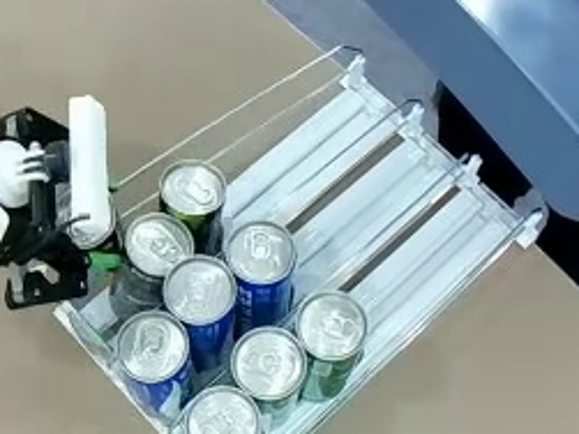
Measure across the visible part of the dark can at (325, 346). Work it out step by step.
True size ≈ 4.2 cm
Opposite edges: (303, 346), (363, 346)
Size in the image = 363 - 303 = 60 px
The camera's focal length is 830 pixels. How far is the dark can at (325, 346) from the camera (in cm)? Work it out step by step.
Distance from the camera = focal length · true size / size in the image = 830 · 4.2 / 60 = 58.1 cm
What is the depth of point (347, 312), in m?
0.582
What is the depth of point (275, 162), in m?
0.771
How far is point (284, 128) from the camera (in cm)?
79.1
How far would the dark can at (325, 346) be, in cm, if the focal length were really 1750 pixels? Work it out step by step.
Distance from the camera = focal length · true size / size in the image = 1750 · 4.2 / 60 = 122.5 cm
